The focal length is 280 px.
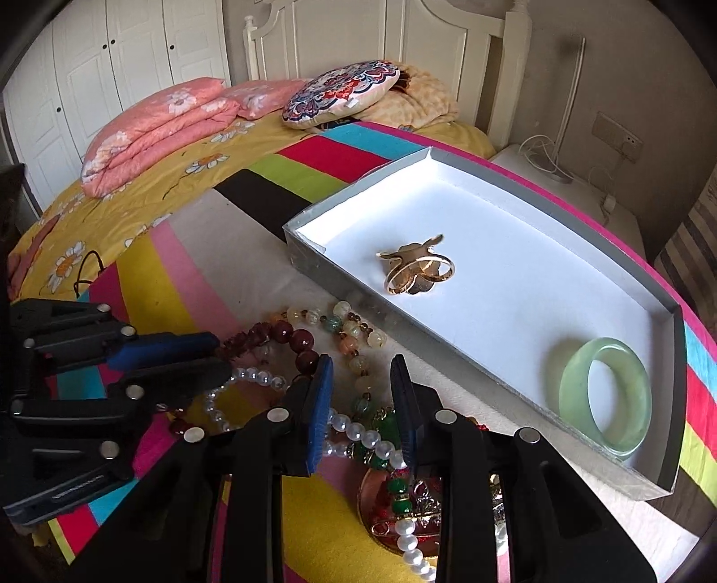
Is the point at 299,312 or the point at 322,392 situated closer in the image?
the point at 322,392

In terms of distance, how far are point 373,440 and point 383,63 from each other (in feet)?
2.96

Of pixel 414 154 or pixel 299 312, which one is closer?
pixel 299 312

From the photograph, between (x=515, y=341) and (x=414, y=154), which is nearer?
(x=515, y=341)

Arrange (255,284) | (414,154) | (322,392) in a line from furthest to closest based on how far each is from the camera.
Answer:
(414,154) → (255,284) → (322,392)

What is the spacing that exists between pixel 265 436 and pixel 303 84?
135.3 cm

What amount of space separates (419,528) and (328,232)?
0.579 feet

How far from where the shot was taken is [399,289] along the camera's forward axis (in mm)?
156

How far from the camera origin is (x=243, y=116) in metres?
0.89

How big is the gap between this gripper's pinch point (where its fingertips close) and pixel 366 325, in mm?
28

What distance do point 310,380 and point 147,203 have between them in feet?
2.56

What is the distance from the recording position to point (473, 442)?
6.3 cm

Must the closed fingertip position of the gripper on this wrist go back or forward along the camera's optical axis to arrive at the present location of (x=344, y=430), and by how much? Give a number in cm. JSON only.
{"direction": "back", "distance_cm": 1.8}

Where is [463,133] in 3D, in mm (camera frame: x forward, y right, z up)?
(686, 309, 491)

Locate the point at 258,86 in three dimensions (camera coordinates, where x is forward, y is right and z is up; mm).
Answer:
(1030, -513, 1064)

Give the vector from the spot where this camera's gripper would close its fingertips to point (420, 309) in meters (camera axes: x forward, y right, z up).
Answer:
(0.026, 0.033, 0.029)

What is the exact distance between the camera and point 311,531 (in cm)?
8.8

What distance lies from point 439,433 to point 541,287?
0.15 meters

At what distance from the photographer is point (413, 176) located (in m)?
0.23

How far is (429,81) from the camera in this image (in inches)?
26.86

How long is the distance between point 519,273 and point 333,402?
147mm

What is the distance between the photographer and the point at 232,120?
2.876 ft

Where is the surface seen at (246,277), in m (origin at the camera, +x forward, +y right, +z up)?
(0.174, -0.076, 0.013)

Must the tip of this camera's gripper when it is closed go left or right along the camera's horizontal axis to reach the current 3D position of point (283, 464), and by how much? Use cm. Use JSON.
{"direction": "left", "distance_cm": 2.2}

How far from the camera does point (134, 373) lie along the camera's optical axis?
8.0 cm

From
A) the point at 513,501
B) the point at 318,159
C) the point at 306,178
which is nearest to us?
the point at 513,501

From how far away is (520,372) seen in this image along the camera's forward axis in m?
0.13
